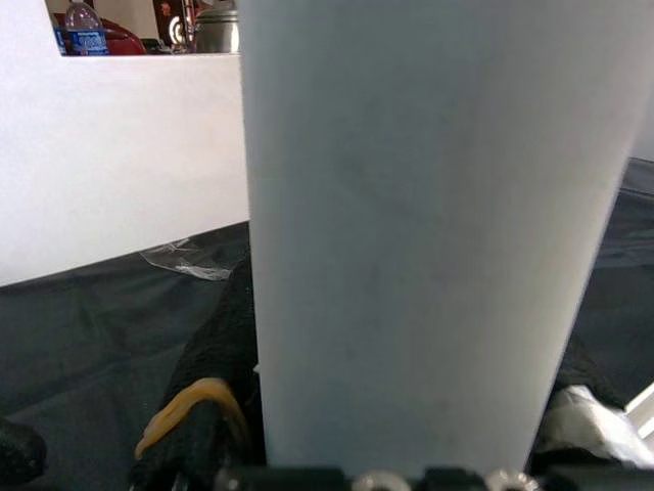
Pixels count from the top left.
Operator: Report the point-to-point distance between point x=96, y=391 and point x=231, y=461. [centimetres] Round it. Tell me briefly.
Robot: Roughly 22 cm in a straight line.
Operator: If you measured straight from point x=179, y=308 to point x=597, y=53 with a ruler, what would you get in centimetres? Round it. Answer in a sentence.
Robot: That's roughly 31 cm.
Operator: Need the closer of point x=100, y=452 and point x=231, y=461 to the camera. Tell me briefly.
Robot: Point x=231, y=461, by the look of it.
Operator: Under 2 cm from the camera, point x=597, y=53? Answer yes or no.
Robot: no
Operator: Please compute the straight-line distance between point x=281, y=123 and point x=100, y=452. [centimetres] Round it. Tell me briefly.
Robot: Best guess: 22 cm.
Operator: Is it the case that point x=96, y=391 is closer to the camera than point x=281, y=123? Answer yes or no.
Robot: no
